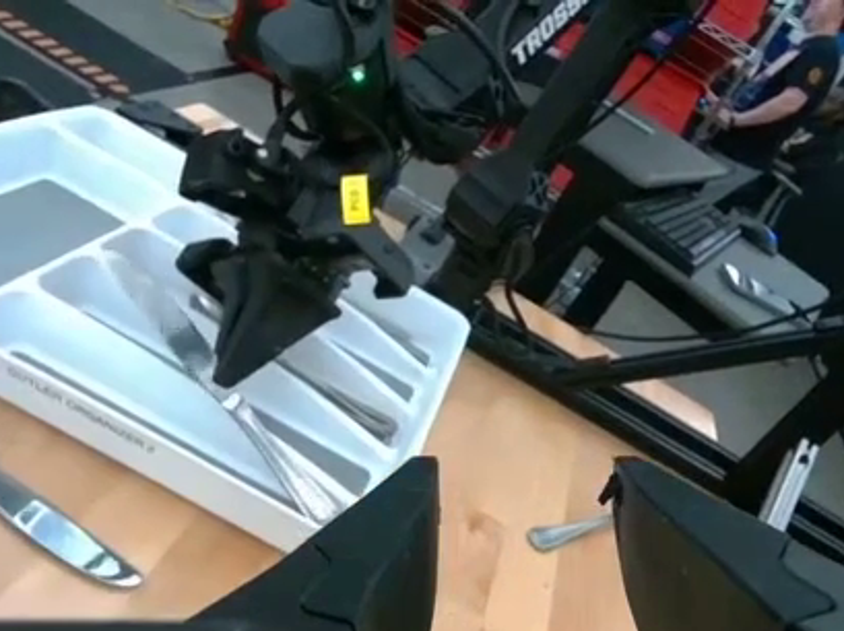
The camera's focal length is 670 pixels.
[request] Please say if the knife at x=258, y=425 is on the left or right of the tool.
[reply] left
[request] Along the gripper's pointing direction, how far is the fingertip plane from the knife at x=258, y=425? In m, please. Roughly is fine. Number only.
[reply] 0.29
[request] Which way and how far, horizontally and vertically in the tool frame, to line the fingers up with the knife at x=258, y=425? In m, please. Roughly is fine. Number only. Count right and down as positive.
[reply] -0.14, 0.12
